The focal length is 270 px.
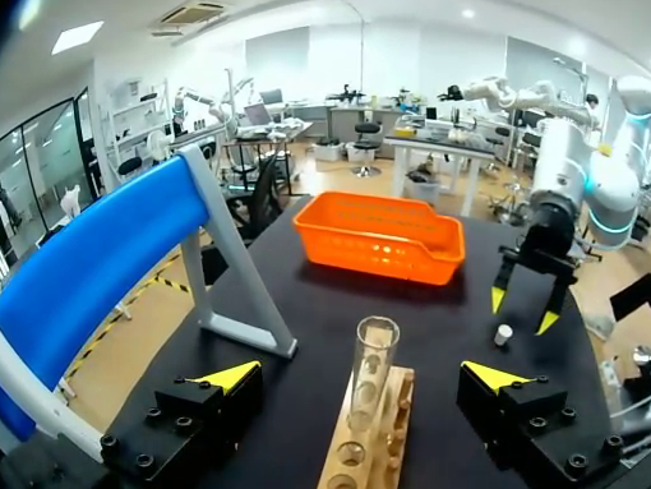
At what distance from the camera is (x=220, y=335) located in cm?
37.6

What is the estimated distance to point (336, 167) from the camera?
136.02 inches

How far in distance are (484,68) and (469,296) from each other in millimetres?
5140

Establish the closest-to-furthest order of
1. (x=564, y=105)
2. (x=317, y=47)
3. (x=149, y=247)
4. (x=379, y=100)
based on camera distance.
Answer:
(x=149, y=247), (x=564, y=105), (x=379, y=100), (x=317, y=47)

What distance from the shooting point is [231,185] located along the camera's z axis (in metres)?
2.730

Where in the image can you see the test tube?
[372, 367]

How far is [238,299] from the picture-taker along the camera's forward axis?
440mm

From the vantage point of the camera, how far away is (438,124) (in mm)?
1712

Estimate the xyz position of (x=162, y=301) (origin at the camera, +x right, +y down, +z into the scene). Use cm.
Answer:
(-110.5, 35.4, 155.6)

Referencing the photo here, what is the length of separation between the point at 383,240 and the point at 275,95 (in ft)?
18.917

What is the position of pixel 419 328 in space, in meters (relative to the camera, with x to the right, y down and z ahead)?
(0.134, 0.122, 0.362)

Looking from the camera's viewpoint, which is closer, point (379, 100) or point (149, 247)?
point (149, 247)

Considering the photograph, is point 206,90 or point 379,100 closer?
point 379,100

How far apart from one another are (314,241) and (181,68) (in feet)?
18.184

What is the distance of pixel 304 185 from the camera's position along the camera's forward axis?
9.717 ft

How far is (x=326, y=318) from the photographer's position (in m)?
0.394

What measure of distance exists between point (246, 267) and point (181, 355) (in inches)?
8.08

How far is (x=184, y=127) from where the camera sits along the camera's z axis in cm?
427.1
